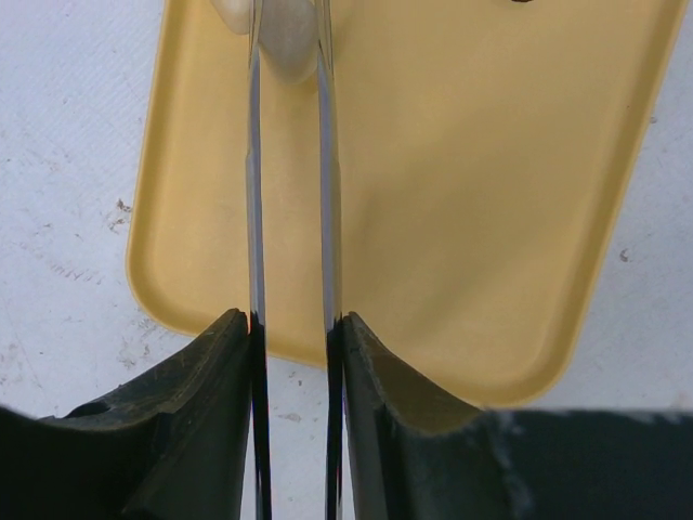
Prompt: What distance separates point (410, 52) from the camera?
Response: Roughly 0.220 m from the viewpoint.

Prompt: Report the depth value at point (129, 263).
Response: Estimated at 0.227 m.

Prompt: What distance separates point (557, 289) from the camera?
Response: It's about 0.235 m away.

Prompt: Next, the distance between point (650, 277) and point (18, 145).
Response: The distance is about 0.325 m.

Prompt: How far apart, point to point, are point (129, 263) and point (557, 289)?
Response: roughly 0.212 m

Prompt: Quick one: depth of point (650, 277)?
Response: 0.236 m, roughly.

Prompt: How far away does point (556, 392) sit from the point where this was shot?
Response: Somewhere near 0.245 m.

